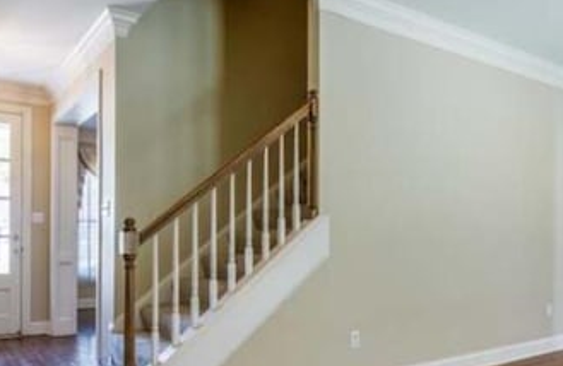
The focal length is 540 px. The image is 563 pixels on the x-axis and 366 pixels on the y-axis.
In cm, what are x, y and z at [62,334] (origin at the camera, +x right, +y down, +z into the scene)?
(-240, 167, 584)

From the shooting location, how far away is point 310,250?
3.45 m

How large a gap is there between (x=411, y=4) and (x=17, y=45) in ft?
10.6

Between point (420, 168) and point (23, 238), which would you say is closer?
point (420, 168)

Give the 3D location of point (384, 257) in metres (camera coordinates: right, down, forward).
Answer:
(0.75, 0.55, 3.85)

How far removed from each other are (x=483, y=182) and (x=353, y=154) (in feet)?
4.90

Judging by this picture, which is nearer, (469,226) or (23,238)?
(469,226)

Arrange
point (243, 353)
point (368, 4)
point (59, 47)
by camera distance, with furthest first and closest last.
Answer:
point (59, 47)
point (368, 4)
point (243, 353)

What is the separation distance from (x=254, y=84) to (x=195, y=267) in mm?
2129

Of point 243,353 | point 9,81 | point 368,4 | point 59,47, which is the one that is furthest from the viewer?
point 9,81

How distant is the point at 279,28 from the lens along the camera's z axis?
484 cm

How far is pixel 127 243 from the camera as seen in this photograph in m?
2.87

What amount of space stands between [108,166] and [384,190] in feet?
6.77

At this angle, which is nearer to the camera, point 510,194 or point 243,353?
point 243,353

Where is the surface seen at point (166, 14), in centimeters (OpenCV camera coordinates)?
(-88, -128, 431)

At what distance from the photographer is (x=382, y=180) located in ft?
12.8

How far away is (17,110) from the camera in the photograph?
19.6ft

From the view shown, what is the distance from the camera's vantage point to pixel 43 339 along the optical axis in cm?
561

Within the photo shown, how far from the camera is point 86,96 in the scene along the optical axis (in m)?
4.82

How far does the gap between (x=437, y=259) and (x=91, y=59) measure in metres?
3.24

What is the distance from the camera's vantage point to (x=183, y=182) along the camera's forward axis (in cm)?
428

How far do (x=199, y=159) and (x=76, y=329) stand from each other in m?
2.99

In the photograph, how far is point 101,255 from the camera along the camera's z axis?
161 inches
